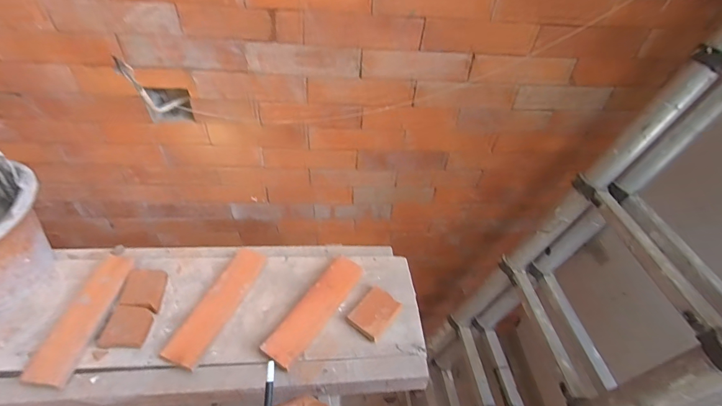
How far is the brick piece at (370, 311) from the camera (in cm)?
63.0
